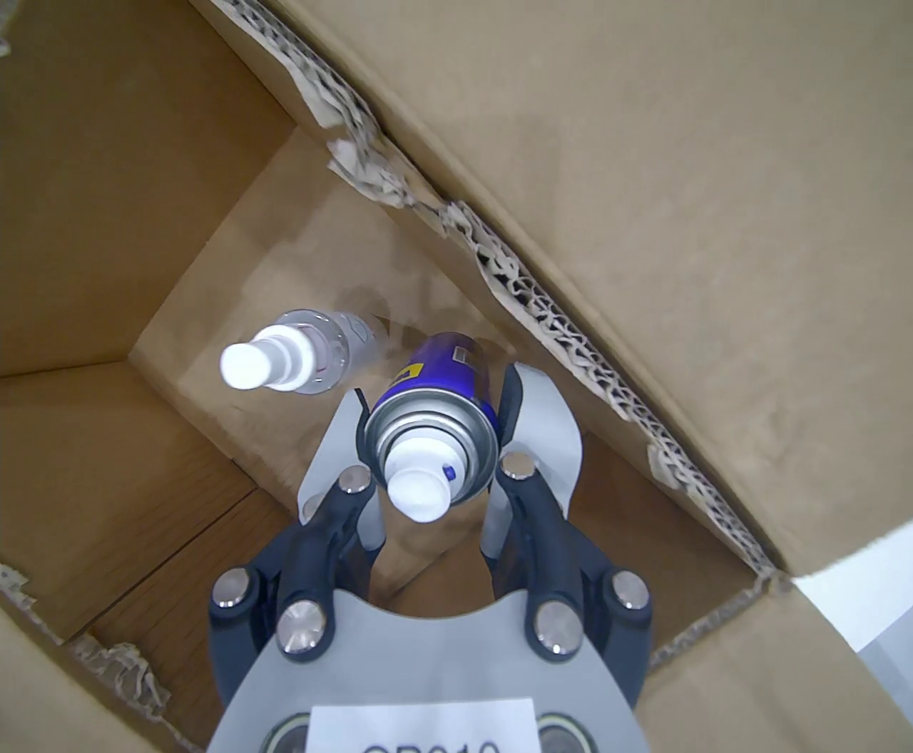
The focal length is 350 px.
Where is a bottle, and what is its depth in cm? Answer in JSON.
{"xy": [309, 349], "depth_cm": 13.5}
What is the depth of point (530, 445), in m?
0.099
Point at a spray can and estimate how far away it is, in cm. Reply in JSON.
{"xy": [432, 427], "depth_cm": 9.4}
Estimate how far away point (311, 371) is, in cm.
13.8
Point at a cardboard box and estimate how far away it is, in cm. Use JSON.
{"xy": [680, 184], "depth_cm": 6.9}
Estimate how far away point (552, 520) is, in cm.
7.7
